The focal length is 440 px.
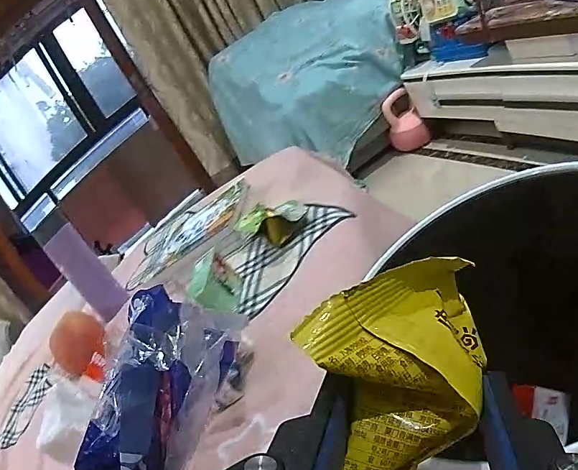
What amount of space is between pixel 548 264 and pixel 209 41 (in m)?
2.540

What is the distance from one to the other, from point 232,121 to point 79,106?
223.5 cm

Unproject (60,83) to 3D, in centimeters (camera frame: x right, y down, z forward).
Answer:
(-222.8, -139.5, 359.4)

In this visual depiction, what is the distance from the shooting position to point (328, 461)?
8.4 centimetres

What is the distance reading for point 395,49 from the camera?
1.670 meters

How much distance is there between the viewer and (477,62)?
1.261 meters

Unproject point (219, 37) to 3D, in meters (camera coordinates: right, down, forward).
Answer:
(-0.471, -1.156, 2.433)

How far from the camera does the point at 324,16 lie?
6.121 ft

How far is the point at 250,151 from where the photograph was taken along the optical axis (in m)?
2.336

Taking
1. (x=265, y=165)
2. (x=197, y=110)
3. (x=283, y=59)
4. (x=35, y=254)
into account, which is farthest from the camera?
(x=35, y=254)

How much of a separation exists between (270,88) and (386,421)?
74.66 inches

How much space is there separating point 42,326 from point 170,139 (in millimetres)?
1386

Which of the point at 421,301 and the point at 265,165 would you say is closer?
the point at 421,301

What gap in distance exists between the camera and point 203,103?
250.6cm

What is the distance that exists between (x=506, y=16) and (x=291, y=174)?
2.817 feet

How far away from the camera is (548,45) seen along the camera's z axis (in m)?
0.939

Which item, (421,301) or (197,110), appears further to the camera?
(197,110)

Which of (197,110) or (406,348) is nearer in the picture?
(406,348)

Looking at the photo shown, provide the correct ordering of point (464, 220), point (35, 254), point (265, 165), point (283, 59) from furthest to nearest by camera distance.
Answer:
1. point (35, 254)
2. point (283, 59)
3. point (265, 165)
4. point (464, 220)

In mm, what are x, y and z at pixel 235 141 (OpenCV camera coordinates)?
(-321, -525, 2474)

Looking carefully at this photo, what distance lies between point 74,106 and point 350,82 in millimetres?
3103

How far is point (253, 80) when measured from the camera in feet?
6.485

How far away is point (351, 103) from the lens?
1.718 metres
